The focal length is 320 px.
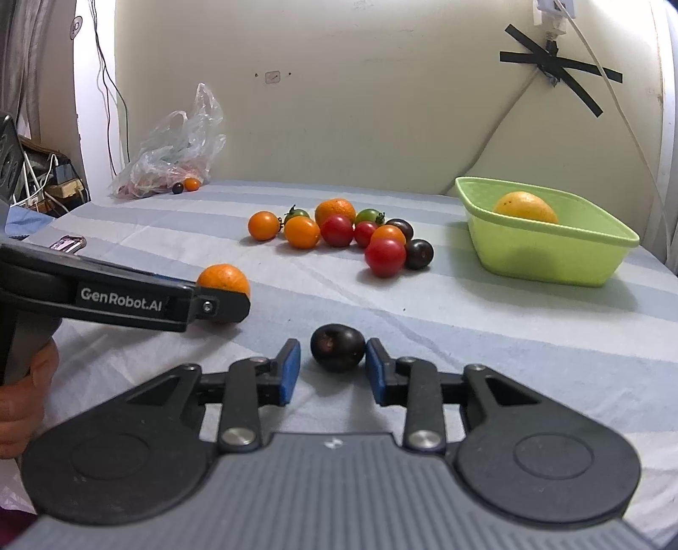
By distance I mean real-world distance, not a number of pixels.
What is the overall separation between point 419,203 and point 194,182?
1.440ft

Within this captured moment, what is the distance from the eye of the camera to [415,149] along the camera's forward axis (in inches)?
19.72

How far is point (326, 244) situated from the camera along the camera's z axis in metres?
0.298

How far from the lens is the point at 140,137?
71.0 cm

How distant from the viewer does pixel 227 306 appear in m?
0.167

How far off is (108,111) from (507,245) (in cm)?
104.1

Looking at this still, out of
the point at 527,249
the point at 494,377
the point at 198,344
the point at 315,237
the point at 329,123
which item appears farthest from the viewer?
the point at 329,123

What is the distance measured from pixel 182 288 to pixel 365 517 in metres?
0.124

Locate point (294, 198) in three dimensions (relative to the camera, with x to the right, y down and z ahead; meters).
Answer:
(-0.058, -0.113, 0.472)

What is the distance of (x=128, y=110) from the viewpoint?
685mm

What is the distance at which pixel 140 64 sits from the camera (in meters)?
0.600

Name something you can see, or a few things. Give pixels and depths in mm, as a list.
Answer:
- dark tomato (338, 347): 139 mm

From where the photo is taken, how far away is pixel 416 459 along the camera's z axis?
5.0cm

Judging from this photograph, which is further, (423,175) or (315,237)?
(423,175)

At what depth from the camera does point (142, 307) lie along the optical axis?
4.73 inches

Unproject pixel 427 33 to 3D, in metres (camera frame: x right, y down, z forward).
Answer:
(0.155, -0.393, 0.392)

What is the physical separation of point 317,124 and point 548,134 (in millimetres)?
416

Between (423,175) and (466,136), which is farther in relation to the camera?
(423,175)
